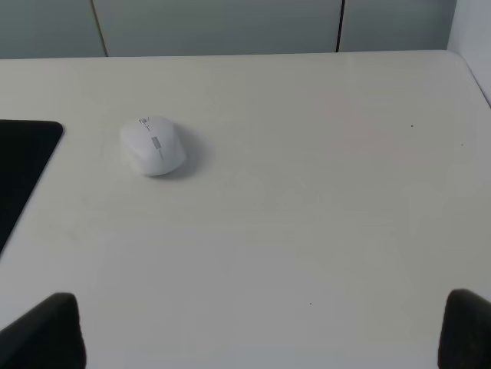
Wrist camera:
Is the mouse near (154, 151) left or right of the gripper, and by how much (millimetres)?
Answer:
95 millimetres left
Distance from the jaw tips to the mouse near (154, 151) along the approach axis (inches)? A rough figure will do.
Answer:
roughly 14 inches
